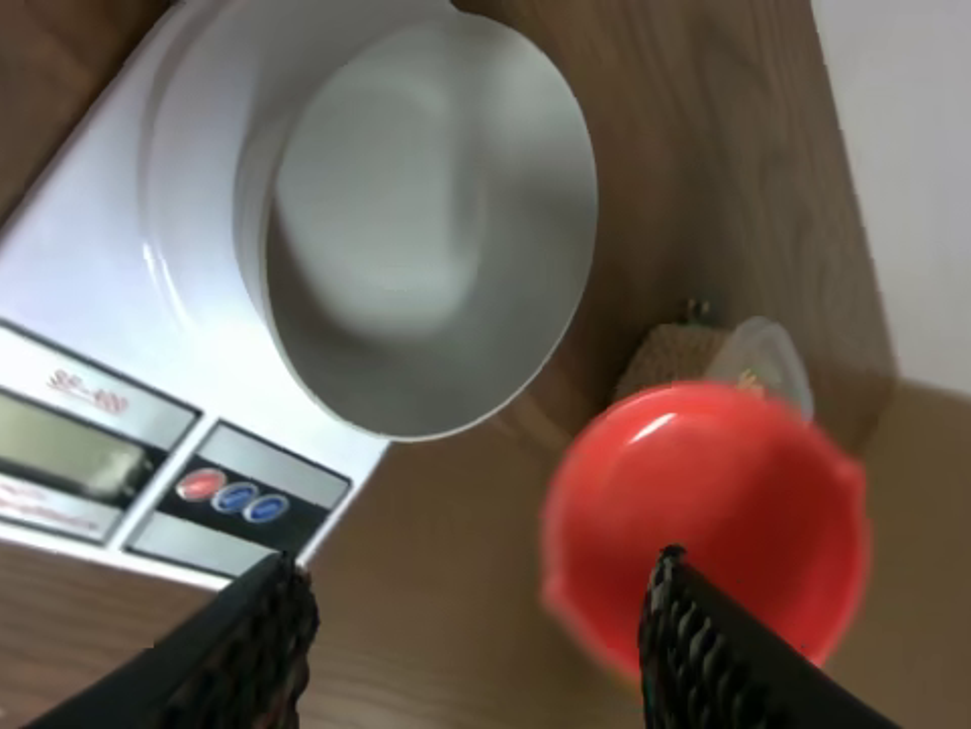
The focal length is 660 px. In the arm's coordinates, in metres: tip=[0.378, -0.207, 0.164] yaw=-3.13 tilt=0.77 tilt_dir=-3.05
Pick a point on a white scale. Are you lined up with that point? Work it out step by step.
White scale: at (94, 426)
Where the gripper would land if lowered straight down: (134, 335)
Gap right in the image ≈ -0.015 m
Gap up in the image ≈ -0.027 m
Image right, in the arm's axes = (cos(yaw), sin(yaw)) = (cos(-3.13), sin(-3.13)) = (-1.000, -0.012)
Image up, in the arm's axes = (-sin(yaw), cos(yaw)) = (0.012, -1.000)
Move = gap right × image right + gap up × image up = -0.015 × (-1.000, -0.012) + (-0.027) × (0.012, -1.000) = (0.015, 0.027) m
Target = tip + move = (0.378, -0.207) + (0.015, 0.027) = (0.393, -0.180) m
Length of the move = √(0.015² + 0.027²) = 0.031 m
Lined up (within 0.02 m)? 0.031 ≥ 0.02, so no
